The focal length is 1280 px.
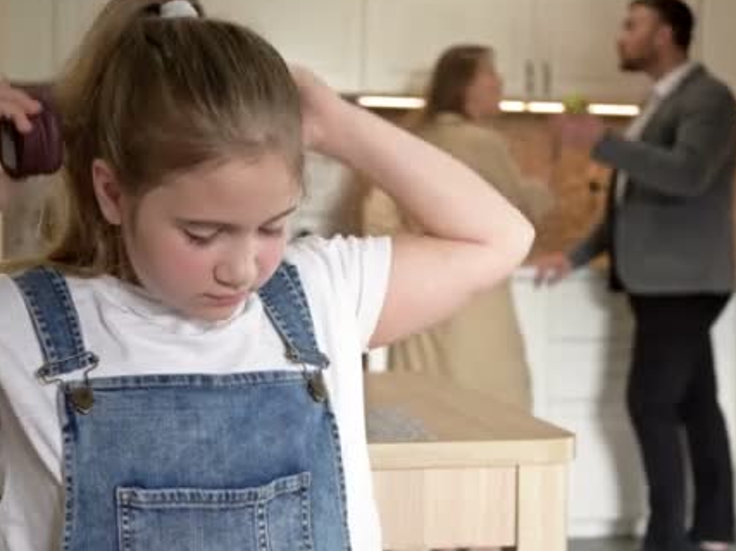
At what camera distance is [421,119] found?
120 inches

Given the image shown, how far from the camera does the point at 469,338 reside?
10.1ft

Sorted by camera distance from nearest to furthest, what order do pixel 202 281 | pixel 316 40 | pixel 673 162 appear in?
pixel 202 281 < pixel 673 162 < pixel 316 40

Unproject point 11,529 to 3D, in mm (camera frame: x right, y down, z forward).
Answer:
(-251, 179, 919)

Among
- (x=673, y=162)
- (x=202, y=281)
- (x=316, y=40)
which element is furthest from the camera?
(x=316, y=40)

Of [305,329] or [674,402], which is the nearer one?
[305,329]

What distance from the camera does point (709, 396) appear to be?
3203 mm

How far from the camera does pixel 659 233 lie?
3190 mm

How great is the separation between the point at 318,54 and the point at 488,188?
9.15 feet

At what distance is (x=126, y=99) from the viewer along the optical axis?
0.91 meters

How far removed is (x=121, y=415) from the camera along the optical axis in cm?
91

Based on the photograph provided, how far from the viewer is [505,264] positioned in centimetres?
110

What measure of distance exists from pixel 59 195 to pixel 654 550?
8.19 ft

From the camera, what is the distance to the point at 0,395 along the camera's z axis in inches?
35.8

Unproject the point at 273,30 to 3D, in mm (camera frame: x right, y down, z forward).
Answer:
(-279, -723, 3794)

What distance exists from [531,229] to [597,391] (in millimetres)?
2537

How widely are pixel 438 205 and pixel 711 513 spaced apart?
2347 millimetres

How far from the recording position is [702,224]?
3.17 meters

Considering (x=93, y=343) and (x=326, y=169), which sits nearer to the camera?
(x=93, y=343)

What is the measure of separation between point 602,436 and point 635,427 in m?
0.32

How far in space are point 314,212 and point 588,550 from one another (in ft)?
4.19

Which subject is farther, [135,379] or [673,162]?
[673,162]

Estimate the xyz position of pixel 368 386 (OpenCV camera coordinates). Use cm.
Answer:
(0, 14, 162)
